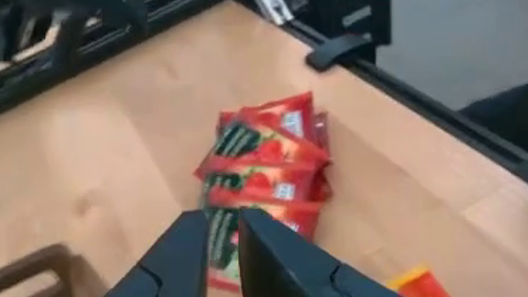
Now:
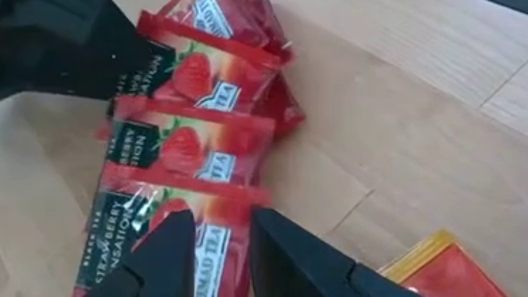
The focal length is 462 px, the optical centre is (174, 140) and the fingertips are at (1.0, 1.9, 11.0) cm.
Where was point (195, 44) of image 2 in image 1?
[275, 134]
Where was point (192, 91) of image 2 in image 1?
[269, 159]
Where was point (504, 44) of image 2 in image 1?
[482, 179]
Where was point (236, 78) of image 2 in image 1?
[299, 159]
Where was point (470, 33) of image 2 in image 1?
[464, 168]
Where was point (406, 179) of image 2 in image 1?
[409, 243]
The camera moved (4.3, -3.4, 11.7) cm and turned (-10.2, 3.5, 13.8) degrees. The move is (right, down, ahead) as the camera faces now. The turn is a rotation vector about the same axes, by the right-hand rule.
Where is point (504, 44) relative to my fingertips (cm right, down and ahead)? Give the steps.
Same point in image 1: (482, 179)
Lens distortion: small
Corrected for the turn = (482, 179) rotated by (10.2, -3.5, -13.8) degrees = (438, 28)
Shift in x = 438 − 504 = -66 px
Pixels from centre = 438 − 174 = 264 px
Depth = (focal length × move right − pixels from centre × move ahead) ÷ shift = (462 × 4.3 − 264 × 11.7) ÷ (-66) = (1986.6 − 3088.8) ÷ (-66) = -1102.2 ÷ (-66) = 16.7 cm
Right of the camera ≈ 12.1 cm
Down from the camera ≈ -3.5 cm
From the fingertips = (right, down, depth) − fingertips = (12.1, -3.5, 16.7) − (1.0, 1.9, 11.0) = (11.1, -5.4, 5.7) cm
If I closed now, would that point be between the fingertips? no
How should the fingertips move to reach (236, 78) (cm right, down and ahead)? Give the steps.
Same point in image 1: (299, 159)
Lens distortion: small
Corrected for the turn = (299, 159) rotated by (10.2, -3.5, -13.8) degrees = (262, 50)
Shift in y = 50 − 78 = -28 px
Pixels from centre = 50 − 140 = -90 px
Depth = (focal length × move down − pixels from centre × move ahead) ÷ shift = (462 × (-3.4) − (-90) × 11.7) ÷ (-28) = (-1570.8 − (-1053)) ÷ (-28) = -517.8 ÷ (-28) = 18.5 cm
Right of the camera = (x − centre x) × depth ÷ focal length = (236 − 174) × 18.5 ÷ 462 = 2.5 cm
Down from the camera = (y − centre y) × depth ÷ focal length = (78 − 140) × 18.5 ÷ 462 = -2.5 cm
From the fingertips = (right, down, depth) − fingertips = (2.5, -2.5, 18.5) − (1.0, 1.9, 11.0) = (1.5, -4.4, 7.5) cm
If I closed now, would that point be between the fingertips? no
